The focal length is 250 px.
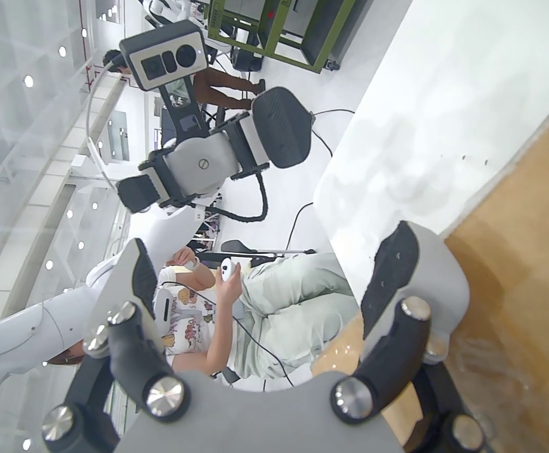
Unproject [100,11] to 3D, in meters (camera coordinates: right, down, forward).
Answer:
(-3.402, -4.207, 4.380)

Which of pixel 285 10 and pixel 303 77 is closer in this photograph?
pixel 285 10

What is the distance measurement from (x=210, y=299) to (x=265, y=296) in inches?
11.05

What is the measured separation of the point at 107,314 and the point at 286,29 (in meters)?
1.85

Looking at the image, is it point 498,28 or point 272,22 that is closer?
point 498,28

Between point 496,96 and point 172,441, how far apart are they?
32.0cm

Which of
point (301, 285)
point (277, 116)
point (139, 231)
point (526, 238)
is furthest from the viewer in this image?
point (301, 285)

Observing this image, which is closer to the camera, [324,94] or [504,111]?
[504,111]

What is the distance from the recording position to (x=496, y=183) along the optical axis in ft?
0.28

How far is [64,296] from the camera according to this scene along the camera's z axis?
0.38 m

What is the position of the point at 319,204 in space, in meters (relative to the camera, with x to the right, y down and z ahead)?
(0.084, -0.043, 0.492)

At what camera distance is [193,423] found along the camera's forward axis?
0.05m

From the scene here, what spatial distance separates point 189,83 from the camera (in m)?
0.23

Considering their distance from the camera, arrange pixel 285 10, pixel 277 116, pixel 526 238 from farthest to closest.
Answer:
pixel 285 10 → pixel 277 116 → pixel 526 238

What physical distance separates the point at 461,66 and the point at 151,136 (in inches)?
232.56

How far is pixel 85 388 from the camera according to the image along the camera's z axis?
64 mm

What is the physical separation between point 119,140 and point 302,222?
202.54 inches

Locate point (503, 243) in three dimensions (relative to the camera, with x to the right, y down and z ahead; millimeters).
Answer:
(80, 6, 84)

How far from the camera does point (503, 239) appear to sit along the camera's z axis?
0.08 m

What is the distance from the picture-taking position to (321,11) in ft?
4.36

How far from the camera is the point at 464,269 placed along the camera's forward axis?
0.10 metres

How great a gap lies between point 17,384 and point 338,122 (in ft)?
17.18

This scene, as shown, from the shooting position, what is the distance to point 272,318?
0.84 m
